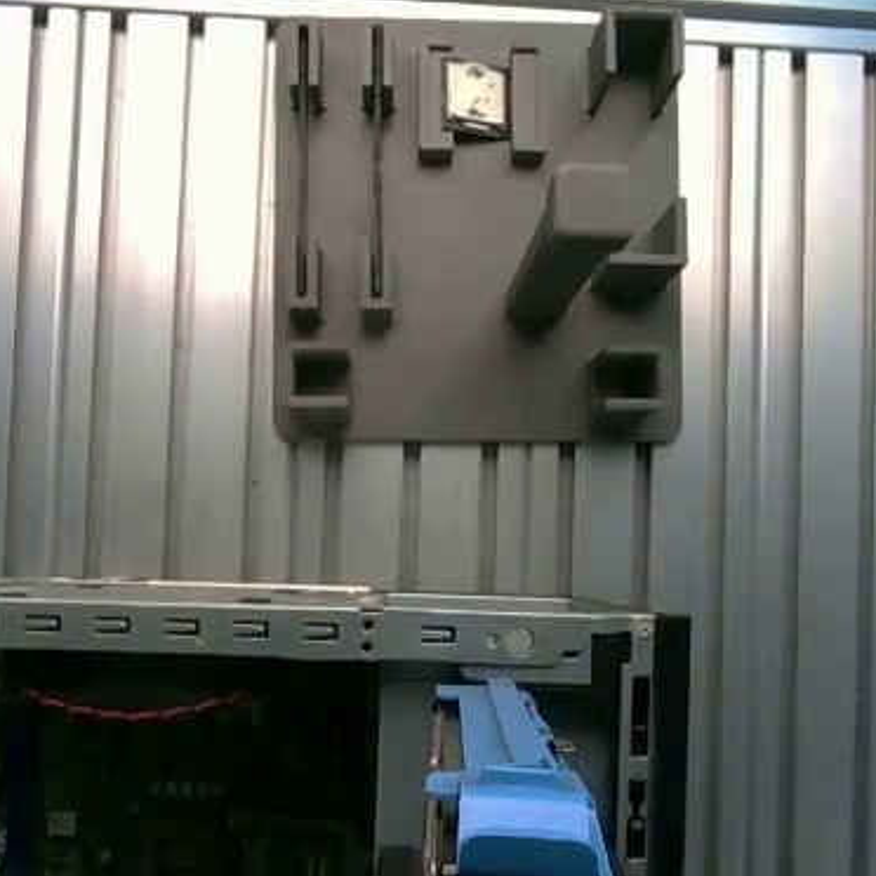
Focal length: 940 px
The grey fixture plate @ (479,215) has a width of 0.20 m.
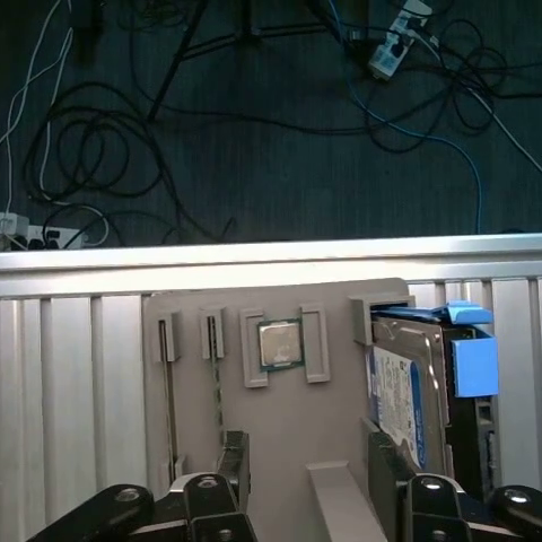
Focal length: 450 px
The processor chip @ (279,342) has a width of 0.03 m.
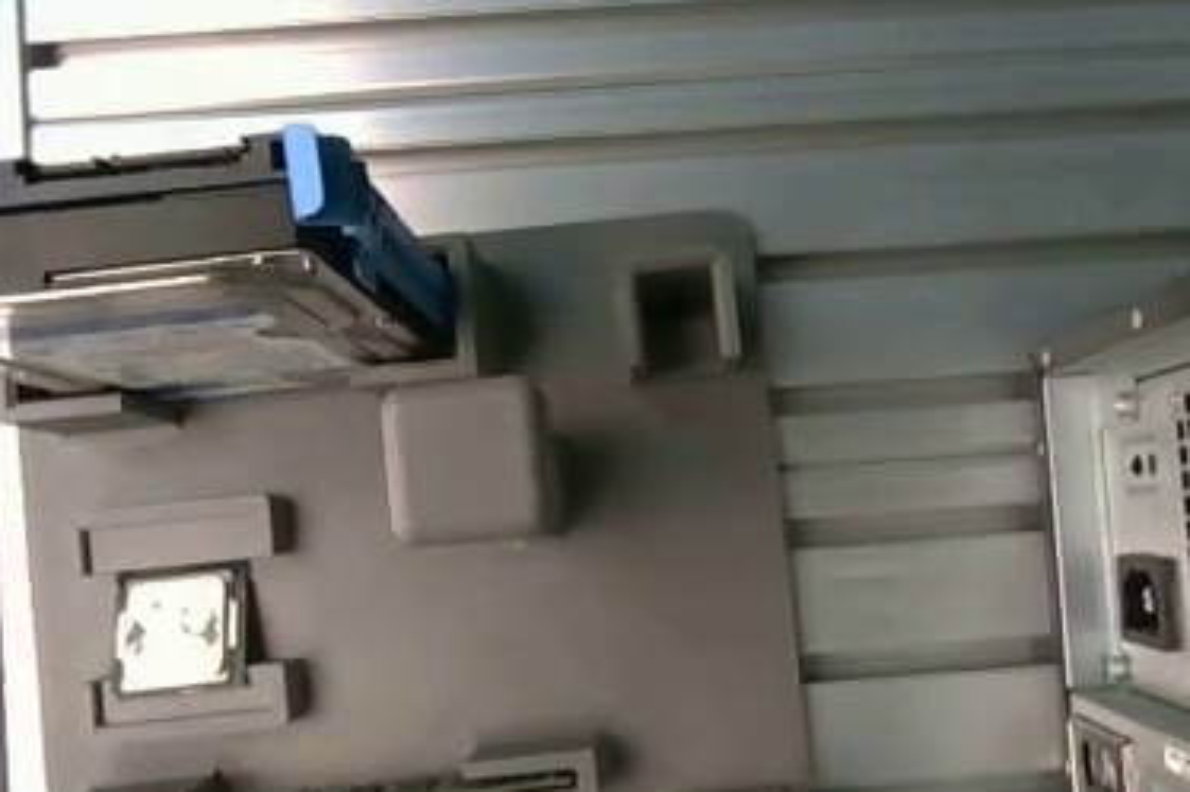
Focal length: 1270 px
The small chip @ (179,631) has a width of 0.04 m.
